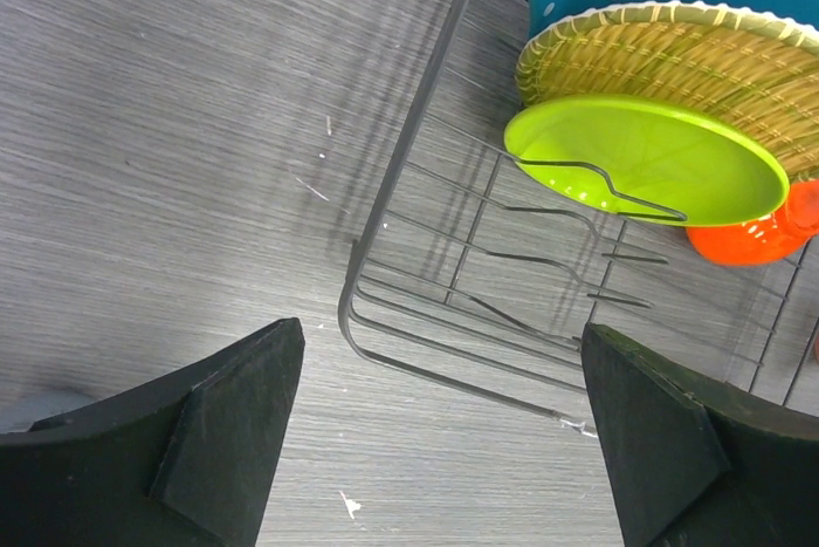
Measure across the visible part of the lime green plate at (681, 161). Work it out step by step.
Physical size ≈ 14.0 cm
Edges: (507, 127), (786, 191)
Size in pixels = √((786 − 507)² + (191 − 127)²) = 286 px
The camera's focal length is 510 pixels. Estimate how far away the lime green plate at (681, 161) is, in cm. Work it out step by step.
Distance = focal length × physical size / size in pixels = 510 × 14.0 / 286 = 25.0 cm
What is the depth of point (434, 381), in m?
0.342
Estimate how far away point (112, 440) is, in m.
0.065
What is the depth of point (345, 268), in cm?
31.0
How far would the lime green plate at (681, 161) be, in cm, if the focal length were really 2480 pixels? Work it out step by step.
Distance = focal length × physical size / size in pixels = 2480 × 14.0 / 286 = 121.4 cm
